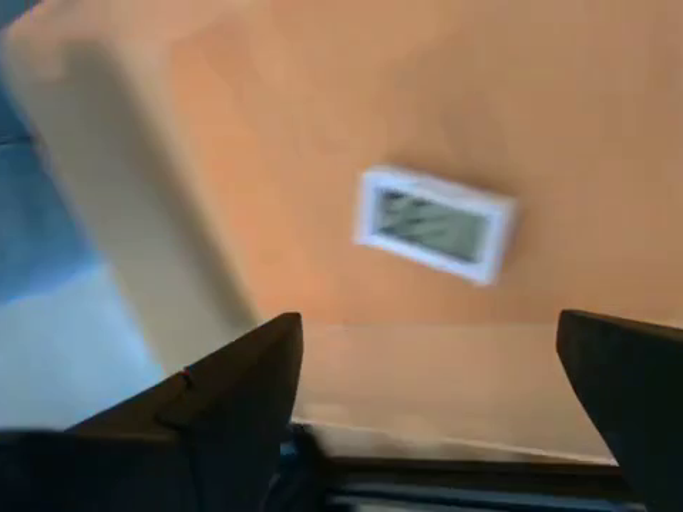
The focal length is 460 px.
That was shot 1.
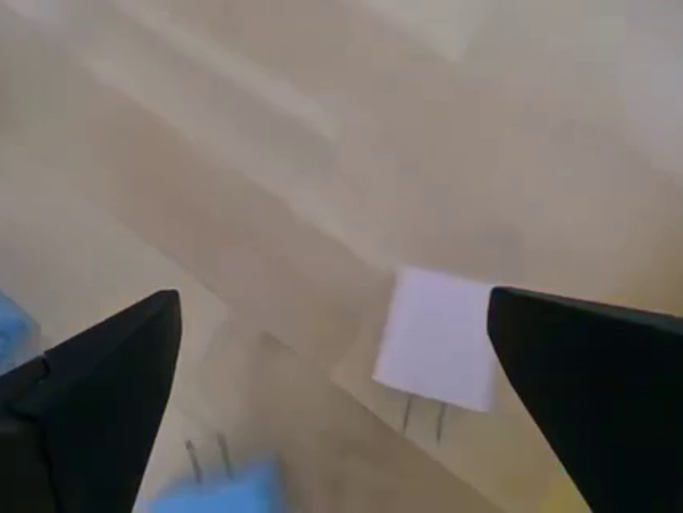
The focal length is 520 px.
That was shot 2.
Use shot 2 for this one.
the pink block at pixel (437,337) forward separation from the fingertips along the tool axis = 2 inches
